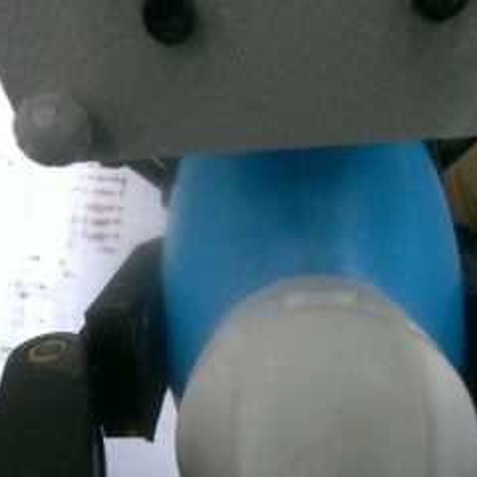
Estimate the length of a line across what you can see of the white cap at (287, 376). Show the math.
Real size ≈ 3.6 cm
Edges: (191, 376), (458, 376)
Apparent size = 458 - 191 = 267 px
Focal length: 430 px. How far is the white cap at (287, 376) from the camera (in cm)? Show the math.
Distance = focal length × real size / apparent size = 430 × 3.6 / 267 = 5.8 cm
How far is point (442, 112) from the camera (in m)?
0.055
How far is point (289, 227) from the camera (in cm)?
7.0
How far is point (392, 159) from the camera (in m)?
0.077
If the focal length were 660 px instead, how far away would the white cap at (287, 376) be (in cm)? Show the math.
Distance = focal length × real size / apparent size = 660 × 3.6 / 267 = 8.9 cm
